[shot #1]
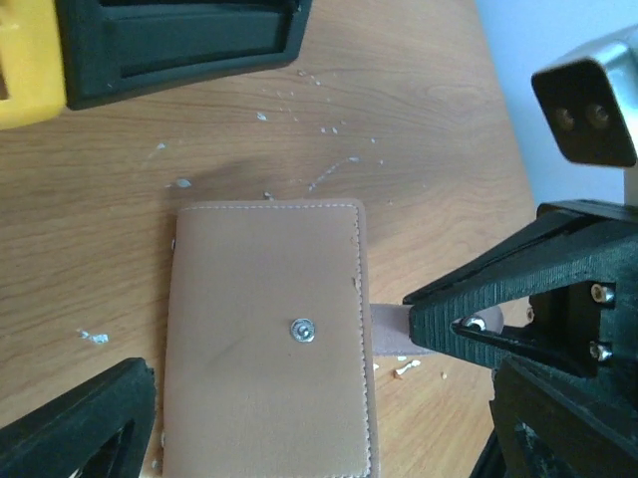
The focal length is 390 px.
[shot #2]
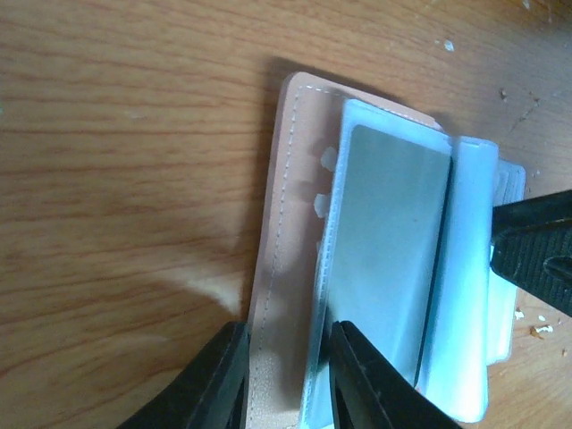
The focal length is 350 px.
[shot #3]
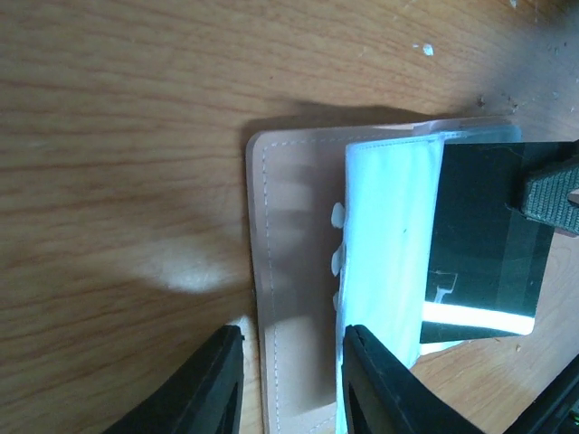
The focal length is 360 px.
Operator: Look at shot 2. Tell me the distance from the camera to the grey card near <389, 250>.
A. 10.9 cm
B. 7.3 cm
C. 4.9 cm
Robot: A
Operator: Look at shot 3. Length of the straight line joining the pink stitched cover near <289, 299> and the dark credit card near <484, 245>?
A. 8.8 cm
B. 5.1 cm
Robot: A
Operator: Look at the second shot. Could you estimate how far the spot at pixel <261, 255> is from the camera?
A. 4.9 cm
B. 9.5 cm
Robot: B
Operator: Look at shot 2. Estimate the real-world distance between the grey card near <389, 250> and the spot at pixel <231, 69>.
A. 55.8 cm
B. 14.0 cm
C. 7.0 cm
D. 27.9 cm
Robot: C
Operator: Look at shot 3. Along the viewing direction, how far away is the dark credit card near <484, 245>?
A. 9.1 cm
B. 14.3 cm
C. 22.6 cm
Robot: B
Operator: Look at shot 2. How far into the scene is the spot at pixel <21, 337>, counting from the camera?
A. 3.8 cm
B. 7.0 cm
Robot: B
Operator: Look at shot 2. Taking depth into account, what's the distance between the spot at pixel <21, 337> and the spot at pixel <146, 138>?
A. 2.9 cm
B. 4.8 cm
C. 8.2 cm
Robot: B
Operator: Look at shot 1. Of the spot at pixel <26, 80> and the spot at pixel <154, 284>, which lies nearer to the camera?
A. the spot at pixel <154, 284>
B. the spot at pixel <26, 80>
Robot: B
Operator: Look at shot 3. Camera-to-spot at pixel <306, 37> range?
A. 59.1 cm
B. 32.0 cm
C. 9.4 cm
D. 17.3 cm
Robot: C
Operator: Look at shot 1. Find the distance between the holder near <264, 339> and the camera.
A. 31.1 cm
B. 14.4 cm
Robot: B
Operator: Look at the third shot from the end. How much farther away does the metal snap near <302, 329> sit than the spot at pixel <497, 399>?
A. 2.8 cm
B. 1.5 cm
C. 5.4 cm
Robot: C
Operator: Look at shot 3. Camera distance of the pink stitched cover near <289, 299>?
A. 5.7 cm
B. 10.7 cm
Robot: B
